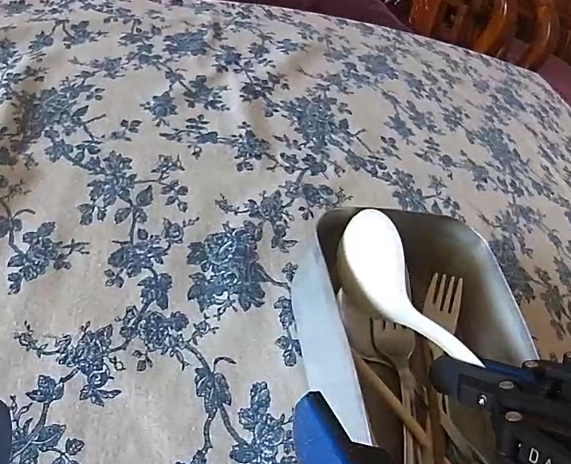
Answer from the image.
* **the spot at (429, 116) observed depth:** 20.4 in
* **measured distance the spot at (262, 261) to the spot at (409, 391):** 4.7 in
* **distance camera to the spot at (371, 402):** 9.7 in
* **depth separation the spot at (95, 301) to the spot at (262, 261):** 2.1 in
* **spatial distance the spot at (429, 116) to the spot at (95, 301):** 16.1 in
